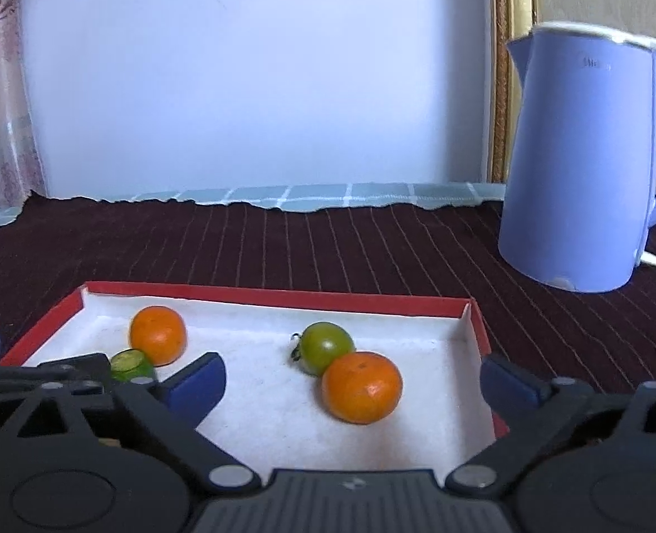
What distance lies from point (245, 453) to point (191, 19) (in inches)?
33.91

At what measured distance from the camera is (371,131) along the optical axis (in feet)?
2.586

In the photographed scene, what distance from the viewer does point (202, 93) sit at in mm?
821

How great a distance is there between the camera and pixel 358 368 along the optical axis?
8.68 inches

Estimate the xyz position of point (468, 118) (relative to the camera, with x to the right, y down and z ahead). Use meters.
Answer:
(0.267, -0.283, 0.728)

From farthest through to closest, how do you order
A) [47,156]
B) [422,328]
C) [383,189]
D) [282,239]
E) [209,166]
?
1. [47,156]
2. [209,166]
3. [383,189]
4. [282,239]
5. [422,328]

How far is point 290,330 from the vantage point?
0.298m

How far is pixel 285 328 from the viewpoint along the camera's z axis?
0.298 m

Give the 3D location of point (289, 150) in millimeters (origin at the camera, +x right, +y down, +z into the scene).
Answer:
(-82, -243, 844)

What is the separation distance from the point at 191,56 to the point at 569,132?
782mm

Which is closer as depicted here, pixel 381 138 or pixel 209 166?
pixel 381 138

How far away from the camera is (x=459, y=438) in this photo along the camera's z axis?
8.23 inches

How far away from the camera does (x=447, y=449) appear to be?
0.670ft

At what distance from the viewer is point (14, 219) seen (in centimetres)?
62.4

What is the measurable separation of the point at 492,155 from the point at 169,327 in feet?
1.930

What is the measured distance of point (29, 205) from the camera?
631 mm

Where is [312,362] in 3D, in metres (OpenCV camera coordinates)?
(-0.010, 0.058, 0.248)

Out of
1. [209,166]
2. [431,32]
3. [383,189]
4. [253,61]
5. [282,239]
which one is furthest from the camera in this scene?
[209,166]

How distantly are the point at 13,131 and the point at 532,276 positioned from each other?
4.419 feet

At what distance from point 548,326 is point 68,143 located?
117.9 centimetres

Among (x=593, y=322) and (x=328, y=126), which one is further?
(x=328, y=126)

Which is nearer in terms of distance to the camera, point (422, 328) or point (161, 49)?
point (422, 328)

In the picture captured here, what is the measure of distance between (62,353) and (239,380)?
0.160 meters
